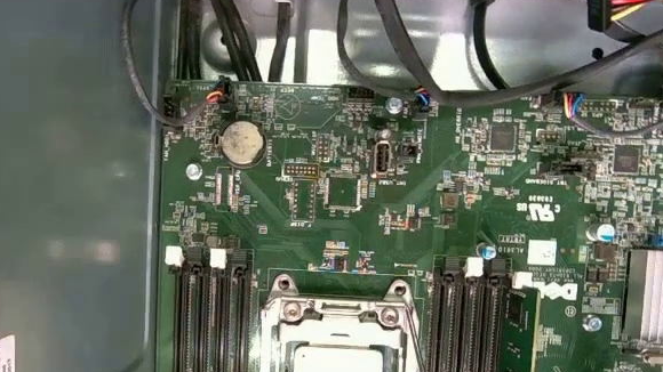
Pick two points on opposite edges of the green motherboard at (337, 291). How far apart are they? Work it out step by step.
Real size: about 22.4 cm
Edge pixels: (159, 288), (623, 298)
Apparent size = sqrt((623 - 159)^2 + (298 - 288)^2) = 464 px
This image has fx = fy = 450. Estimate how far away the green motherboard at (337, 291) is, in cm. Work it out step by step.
Depth = focal length * real size / apparent size = 450 * 22.4 / 464 = 21.7 cm
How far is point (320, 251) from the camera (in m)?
0.219
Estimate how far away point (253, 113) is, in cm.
21.6
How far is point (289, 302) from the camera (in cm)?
21.4
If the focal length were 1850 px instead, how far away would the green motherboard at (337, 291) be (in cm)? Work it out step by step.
Depth = focal length * real size / apparent size = 1850 * 22.4 / 464 = 89.3 cm
